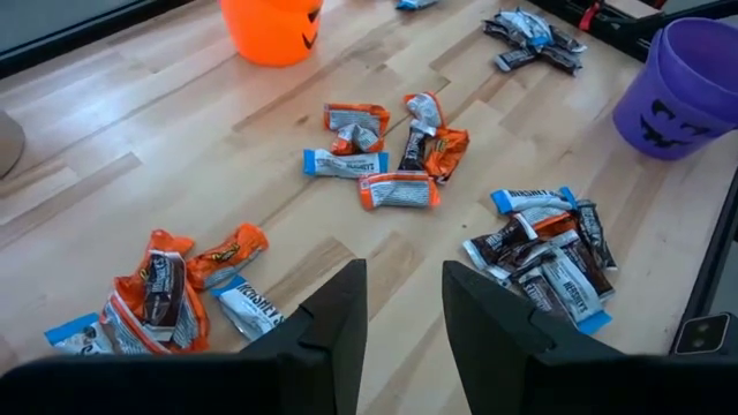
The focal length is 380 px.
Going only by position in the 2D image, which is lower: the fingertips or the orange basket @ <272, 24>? The fingertips.
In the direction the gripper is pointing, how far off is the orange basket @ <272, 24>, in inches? 14.7 inches.
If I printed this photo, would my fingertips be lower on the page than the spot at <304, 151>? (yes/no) Yes.
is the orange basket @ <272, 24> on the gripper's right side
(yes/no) No.
